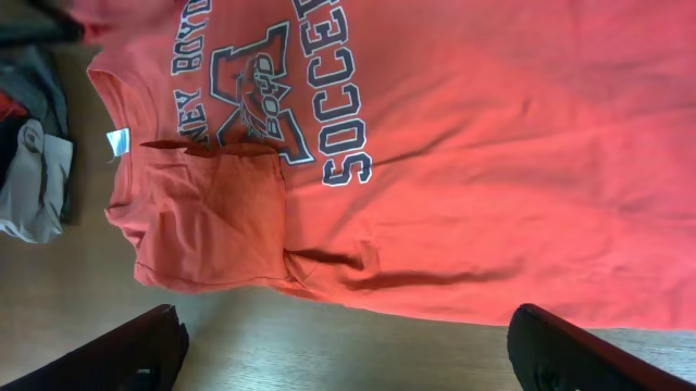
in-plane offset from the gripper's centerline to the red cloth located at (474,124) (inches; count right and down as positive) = 3.9, -0.3
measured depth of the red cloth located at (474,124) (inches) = 10.7
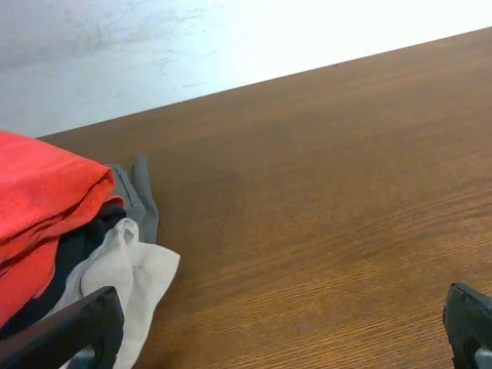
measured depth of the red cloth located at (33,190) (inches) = 7.1
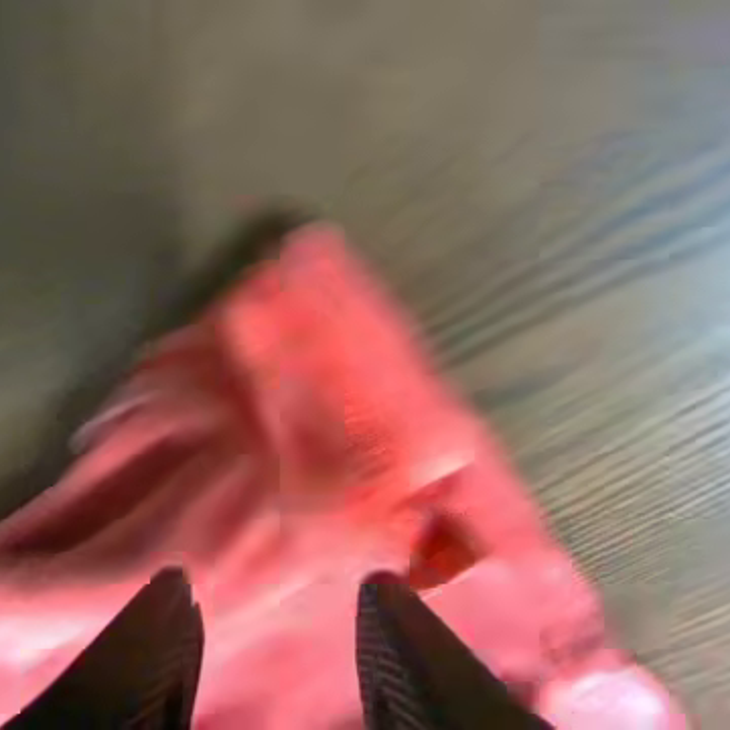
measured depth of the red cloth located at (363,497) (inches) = 6.4
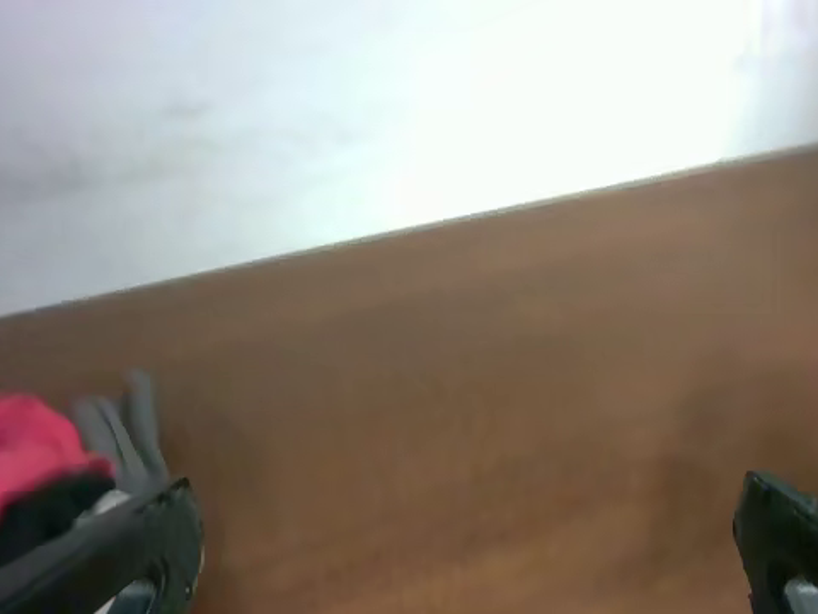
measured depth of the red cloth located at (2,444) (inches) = 10.0
